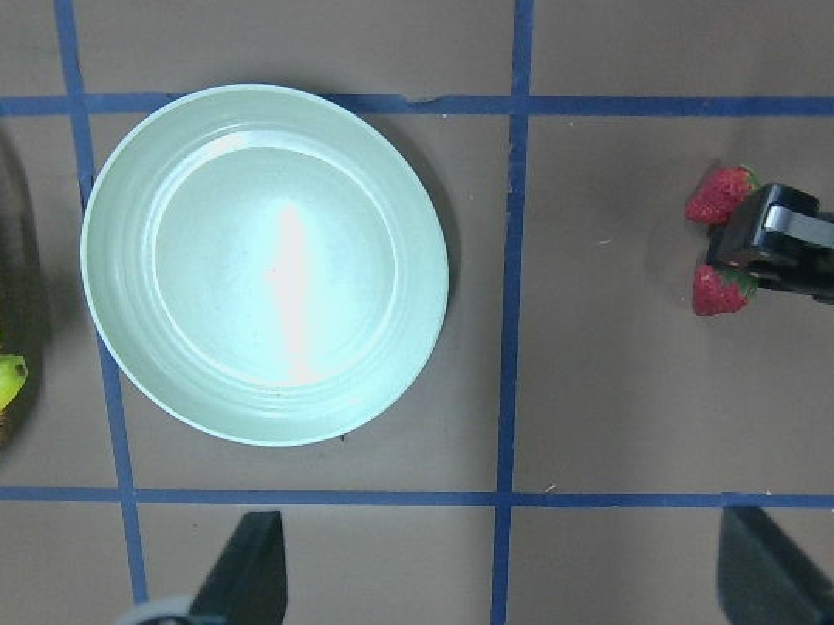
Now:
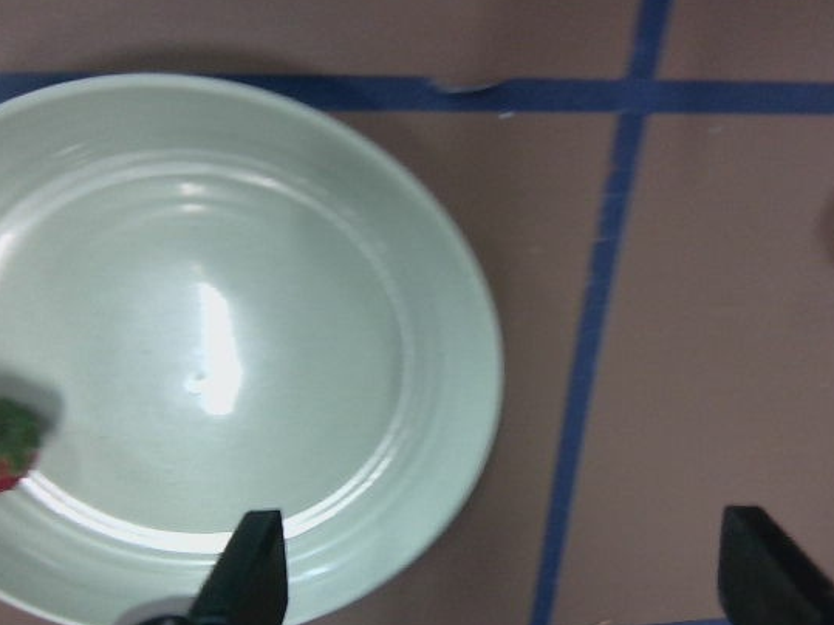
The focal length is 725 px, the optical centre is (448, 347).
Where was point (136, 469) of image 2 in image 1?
[235, 330]
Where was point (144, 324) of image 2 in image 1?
[245, 235]
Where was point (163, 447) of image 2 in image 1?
[251, 318]
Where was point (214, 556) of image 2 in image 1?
[277, 394]
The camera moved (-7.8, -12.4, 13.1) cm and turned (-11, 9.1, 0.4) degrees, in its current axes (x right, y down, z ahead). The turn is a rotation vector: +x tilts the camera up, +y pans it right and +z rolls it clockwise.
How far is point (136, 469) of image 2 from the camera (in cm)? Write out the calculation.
Same point in image 1: (235, 330)
Lens distortion: small
With the camera's turn undone = (235, 330) rotated by (11, -9.1, -0.4) degrees = (95, 184)
Disparity in y = 184 − 469 = -285 px
Pixels from centre = 184 − 347 = -163 px
Depth = (focal length × move down − pixels from centre × move ahead) ÷ disparity = (725 × (-12.4) − (-163) × 13.1) ÷ (-285) = (-8990 − (-2135.3)) ÷ (-285) = -6854.7 ÷ (-285) = 24.1 cm
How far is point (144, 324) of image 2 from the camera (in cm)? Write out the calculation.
Same point in image 1: (245, 235)
Lens distortion: small
With the camera's turn undone = (245, 235) rotated by (11, -9.1, -0.4) degrees = (98, 76)
Disparity in y = 76 − 324 = -248 px
Pixels from centre = 76 − 347 = -271 px
Depth = (focal length × move down − pixels from centre × move ahead) ÷ disparity = (725 × (-12.4) − (-271) × 13.1) ÷ (-248) = (-8990 − (-3550.1)) ÷ (-248) = -5439.9 ÷ (-248) = 21.9 cm
